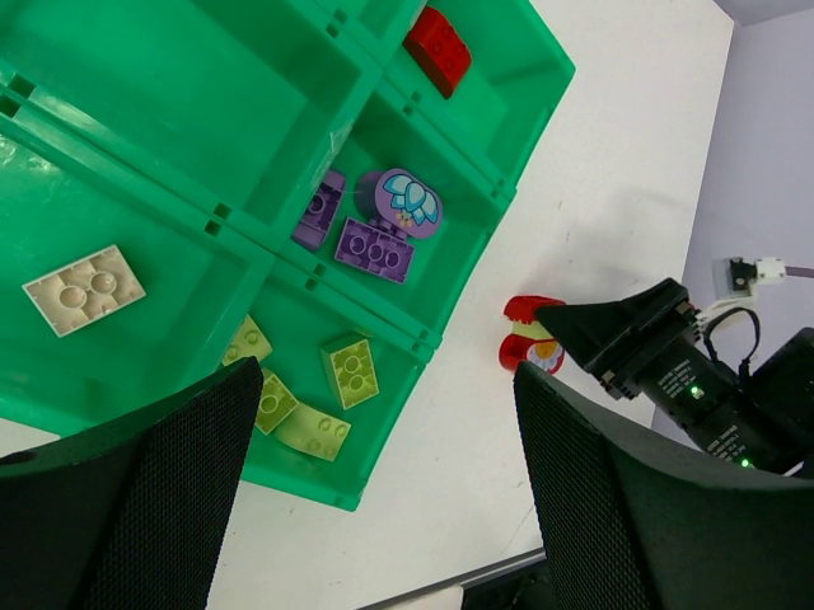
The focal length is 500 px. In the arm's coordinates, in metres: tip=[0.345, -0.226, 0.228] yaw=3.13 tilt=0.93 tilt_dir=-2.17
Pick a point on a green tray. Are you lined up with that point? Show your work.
Green tray: pixel (542, 113)
Going straight down, the gripper lands at: (244, 310)
Gap right in the picture: about 0.261 m
Gap up in the picture: about 0.138 m
Picture right, in the arm's axes = (cos(yaw), sin(yaw)) = (cos(3.13), sin(3.13)) = (-1.000, 0.012)
Picture up, in the arm's axes = (-sin(yaw), cos(yaw)) = (-0.012, -1.000)
Move = gap right * picture right + gap up * picture up = 0.261 * (-1.000, 0.012) + 0.138 * (-0.012, -1.000) = (-0.263, -0.135) m
Goal = tip + move = (0.345, -0.226) + (-0.263, -0.135) = (0.082, -0.361) m
Distance to move = sqrt((-0.263)^2 + (-0.135)^2) = 0.296 m
Lined up (within 0.02 m)? 0.296 >= 0.02, so no
